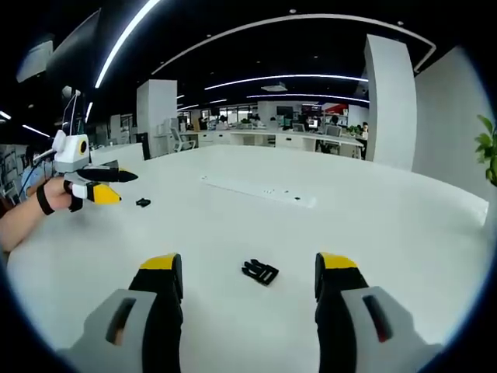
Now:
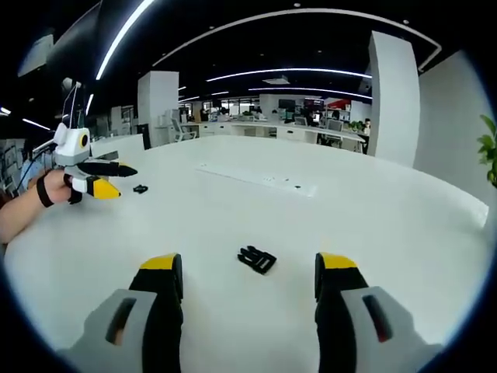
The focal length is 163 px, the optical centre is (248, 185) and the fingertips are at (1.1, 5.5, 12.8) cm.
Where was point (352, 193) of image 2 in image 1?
[350, 203]
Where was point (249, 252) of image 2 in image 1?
[253, 266]
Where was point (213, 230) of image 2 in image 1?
[215, 243]
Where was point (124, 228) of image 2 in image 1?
[127, 240]
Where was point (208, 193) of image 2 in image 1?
[209, 207]
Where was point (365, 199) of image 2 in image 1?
[364, 208]
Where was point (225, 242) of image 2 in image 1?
[228, 255]
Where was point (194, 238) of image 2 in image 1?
[195, 248]
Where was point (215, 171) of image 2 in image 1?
[216, 184]
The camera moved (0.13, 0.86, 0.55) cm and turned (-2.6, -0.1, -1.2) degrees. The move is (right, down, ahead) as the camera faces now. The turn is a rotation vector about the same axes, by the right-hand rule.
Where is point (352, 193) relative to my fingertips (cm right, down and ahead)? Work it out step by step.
Match in image 1: (350, 203)
Lens distortion: too large to triangulate
Depth ≈ 25.9 cm
Right of the camera ≈ 19.4 cm
Down from the camera ≈ 1.5 cm
From the fingertips = (right, down, depth) - fingertips = (19.4, 1.5, 25.9) - (1.1, 5.5, 12.8) = (18.3, -4.0, 13.1) cm
Between the fingers? no
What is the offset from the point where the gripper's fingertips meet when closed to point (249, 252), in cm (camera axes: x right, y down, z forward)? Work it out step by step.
Match in image 1: (253, 266)
Lens distortion: small
Corrected for the turn = (253, 266) rotated by (2.6, 0.1, 1.2) degrees = (252, 257)
Shift in y = 257 - 252 = 5 px, too small to triangulate
Depth ≈ 14.0 cm
Right of the camera ≈ 0.1 cm
Down from the camera ≈ 6.1 cm
From the fingertips = (right, down, depth) - fingertips = (0.1, 6.1, 14.0) - (1.1, 5.5, 12.8) = (-1.0, 0.6, 1.2) cm
Between the fingers? maybe
